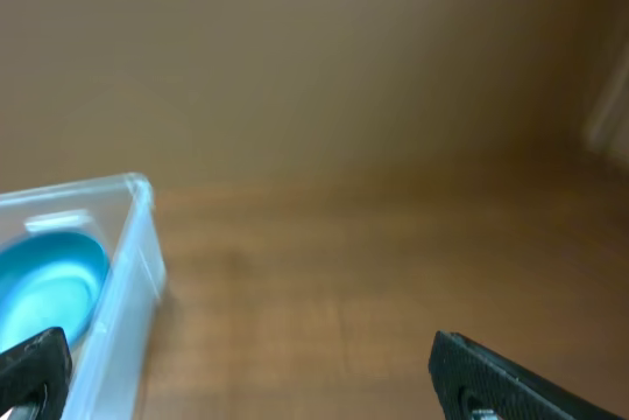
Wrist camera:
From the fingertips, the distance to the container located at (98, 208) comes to 43 centimetres.
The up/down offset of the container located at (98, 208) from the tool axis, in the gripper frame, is 12 centimetres down.
